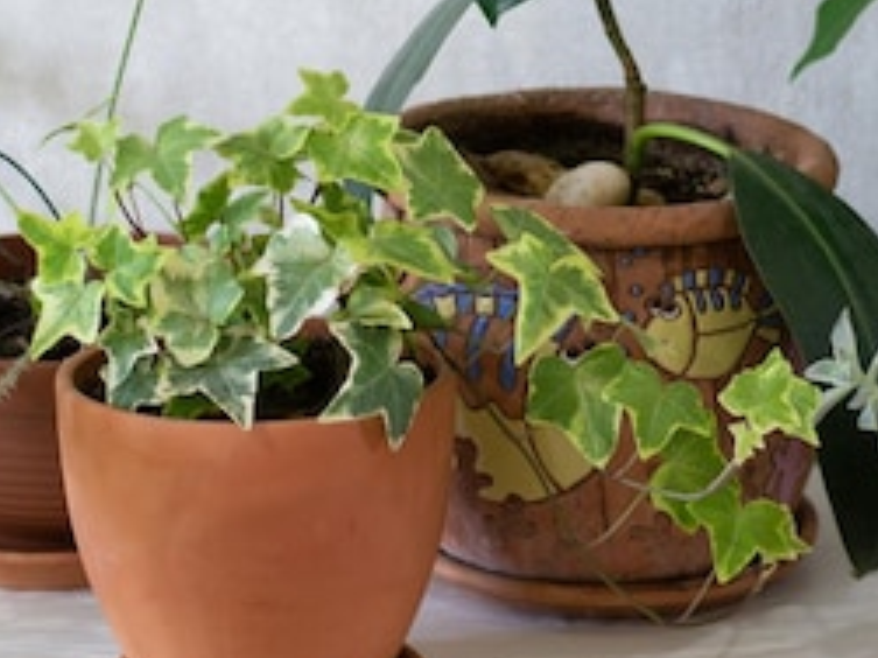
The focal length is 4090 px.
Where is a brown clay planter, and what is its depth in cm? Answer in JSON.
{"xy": [669, 320], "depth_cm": 175.7}
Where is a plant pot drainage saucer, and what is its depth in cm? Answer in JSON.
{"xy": [624, 596], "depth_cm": 179.1}
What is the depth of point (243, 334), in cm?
167.4
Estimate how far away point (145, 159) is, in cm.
168.1
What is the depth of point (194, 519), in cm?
165.1
